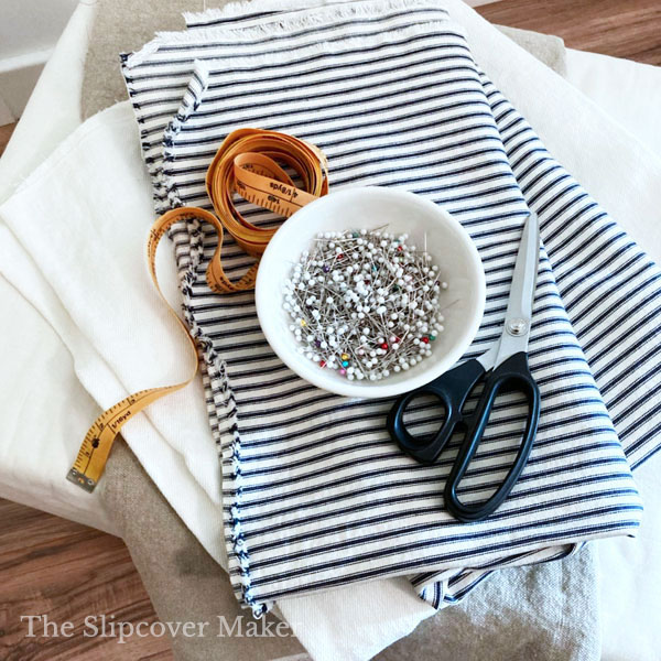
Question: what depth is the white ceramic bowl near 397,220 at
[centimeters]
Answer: Somewhere near 68.4cm.

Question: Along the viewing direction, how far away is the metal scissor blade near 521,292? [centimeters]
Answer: 66.7cm or so.

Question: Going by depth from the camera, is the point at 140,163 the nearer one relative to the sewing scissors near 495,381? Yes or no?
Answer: No.

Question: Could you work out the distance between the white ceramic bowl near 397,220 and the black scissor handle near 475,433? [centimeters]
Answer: About 16.4cm.

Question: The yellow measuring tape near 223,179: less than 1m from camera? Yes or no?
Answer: Yes.

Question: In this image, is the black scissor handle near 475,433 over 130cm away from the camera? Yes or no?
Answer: No.

